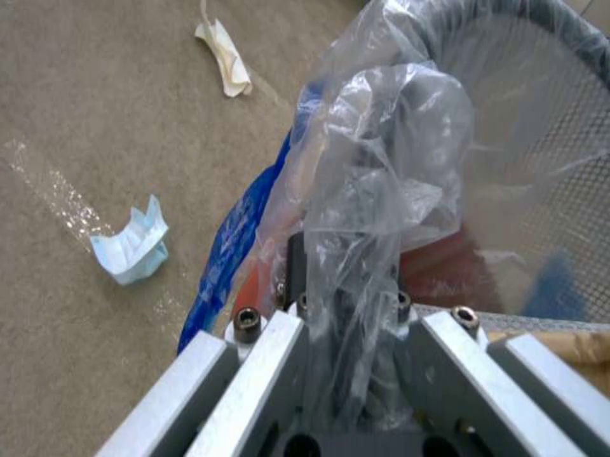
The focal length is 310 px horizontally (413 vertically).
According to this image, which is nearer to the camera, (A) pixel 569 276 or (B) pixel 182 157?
(A) pixel 569 276

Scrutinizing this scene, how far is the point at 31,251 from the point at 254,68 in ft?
2.120

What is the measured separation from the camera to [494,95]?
5.83 inches

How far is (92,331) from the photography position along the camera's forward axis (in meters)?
0.393

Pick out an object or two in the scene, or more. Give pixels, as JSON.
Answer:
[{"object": "liner", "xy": [375, 191]}, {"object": "blue face mask", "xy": [131, 244]}]

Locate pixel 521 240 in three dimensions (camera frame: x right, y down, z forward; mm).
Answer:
(141, 6, 200)

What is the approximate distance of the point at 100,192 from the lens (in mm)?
495

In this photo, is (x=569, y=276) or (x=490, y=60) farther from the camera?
(x=569, y=276)

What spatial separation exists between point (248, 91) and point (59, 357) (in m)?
0.595

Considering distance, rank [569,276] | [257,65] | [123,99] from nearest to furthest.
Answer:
[569,276]
[123,99]
[257,65]

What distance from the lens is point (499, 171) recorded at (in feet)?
0.604

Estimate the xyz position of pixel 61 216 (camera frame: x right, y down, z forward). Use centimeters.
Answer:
(-35.8, -1.3, 45.0)

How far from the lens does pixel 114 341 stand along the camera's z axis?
398mm

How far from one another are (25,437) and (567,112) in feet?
1.647

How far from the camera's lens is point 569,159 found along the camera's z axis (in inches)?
6.66

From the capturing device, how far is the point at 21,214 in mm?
427

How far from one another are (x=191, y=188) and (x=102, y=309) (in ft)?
0.734

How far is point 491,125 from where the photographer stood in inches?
6.40
